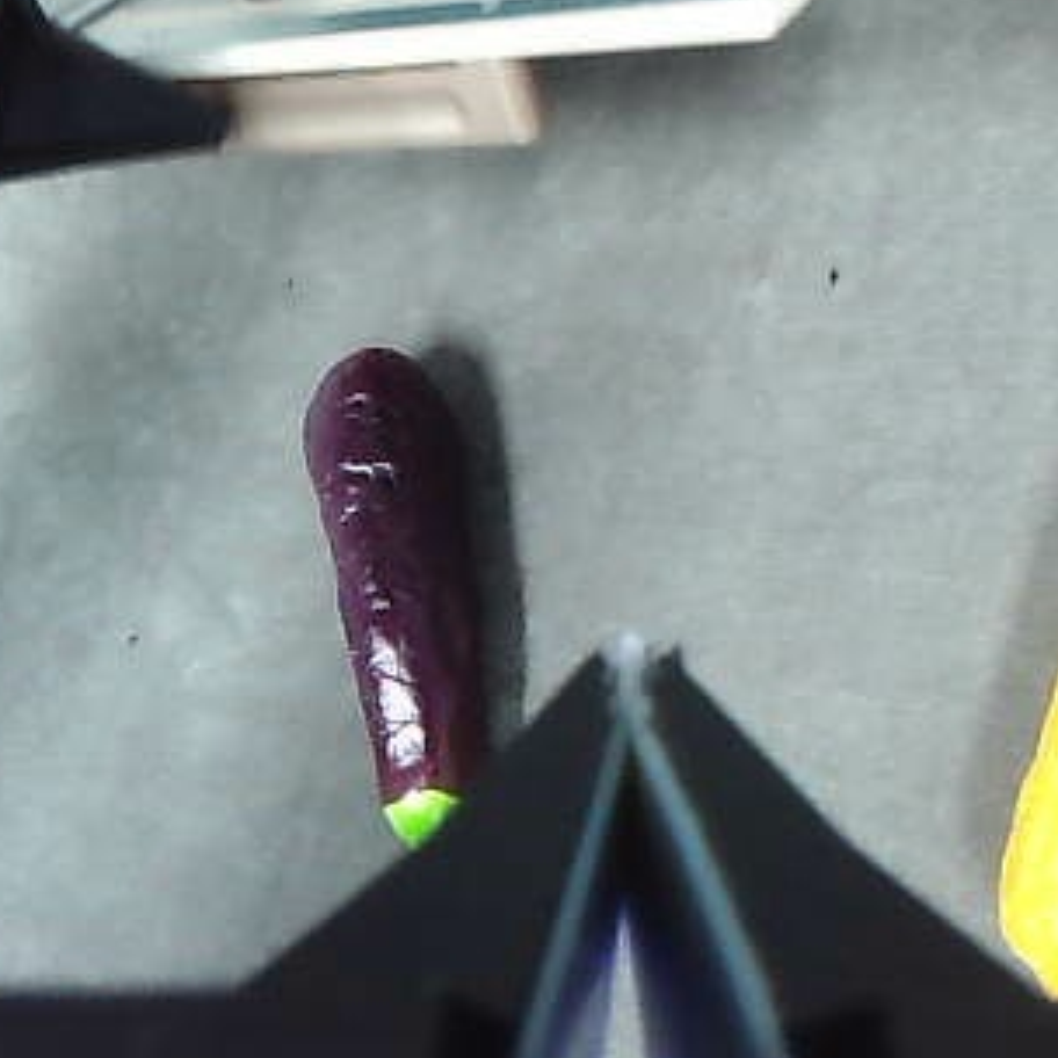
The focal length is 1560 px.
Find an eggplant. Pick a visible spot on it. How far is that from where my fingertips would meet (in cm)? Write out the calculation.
Where the fingertips would meet: pixel (642, 688), depth ≈ 13.4 cm
Eggplant: pixel (398, 565), depth ≈ 45.6 cm
Ahead = object depth − fingertip depth = 45.6 − 13.4 = 32.2 cm
Right of the fingertips ≈ -7.1 cm
Down from the fingertips ≈ 2.7 cm
Distance = √(ahead² + right² + down²) = √(32.2² + (-7.1)² + 2.7²) = 33.1 cm
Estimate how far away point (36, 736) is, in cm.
54.9
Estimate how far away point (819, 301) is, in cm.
45.2
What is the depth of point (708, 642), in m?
0.43
